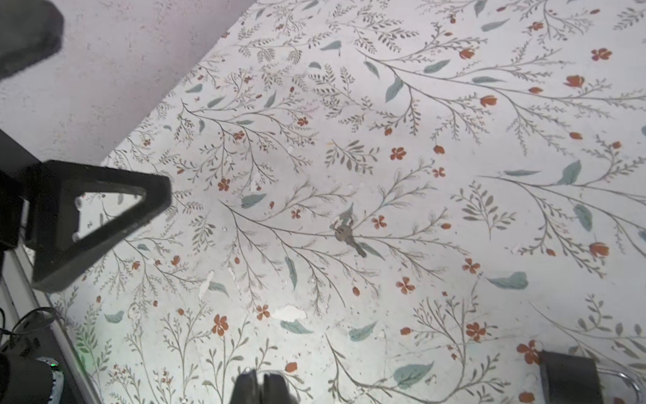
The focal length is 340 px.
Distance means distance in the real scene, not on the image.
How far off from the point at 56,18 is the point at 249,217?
1.027ft

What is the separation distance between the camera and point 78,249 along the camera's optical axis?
5.85 inches

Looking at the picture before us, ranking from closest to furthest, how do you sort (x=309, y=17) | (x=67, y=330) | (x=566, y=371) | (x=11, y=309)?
(x=566, y=371) → (x=67, y=330) → (x=11, y=309) → (x=309, y=17)

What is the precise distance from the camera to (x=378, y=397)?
279mm

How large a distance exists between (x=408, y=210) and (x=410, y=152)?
66 millimetres

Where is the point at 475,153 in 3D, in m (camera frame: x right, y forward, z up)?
(0.145, 0.368, 0.045)

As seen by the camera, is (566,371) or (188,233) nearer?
(566,371)

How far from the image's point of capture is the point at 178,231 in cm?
39.7

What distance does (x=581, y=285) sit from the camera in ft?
0.967

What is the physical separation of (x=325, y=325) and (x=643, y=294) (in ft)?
0.743

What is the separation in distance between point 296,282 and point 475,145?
21.9cm

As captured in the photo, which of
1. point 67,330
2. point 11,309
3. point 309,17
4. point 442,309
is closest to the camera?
point 442,309

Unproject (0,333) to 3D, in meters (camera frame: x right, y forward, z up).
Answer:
(-0.284, 0.255, -0.110)

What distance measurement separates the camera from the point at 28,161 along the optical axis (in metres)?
0.160

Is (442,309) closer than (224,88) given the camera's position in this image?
Yes

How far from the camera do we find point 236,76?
0.524m

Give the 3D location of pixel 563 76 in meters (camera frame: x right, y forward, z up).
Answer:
(0.236, 0.393, 0.119)

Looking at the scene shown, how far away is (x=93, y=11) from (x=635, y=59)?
0.670 m

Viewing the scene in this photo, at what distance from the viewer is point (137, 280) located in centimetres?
37.3

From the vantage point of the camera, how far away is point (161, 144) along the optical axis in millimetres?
485

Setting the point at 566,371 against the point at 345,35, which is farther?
the point at 345,35

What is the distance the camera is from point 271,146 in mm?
432

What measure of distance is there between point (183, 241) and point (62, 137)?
323 mm
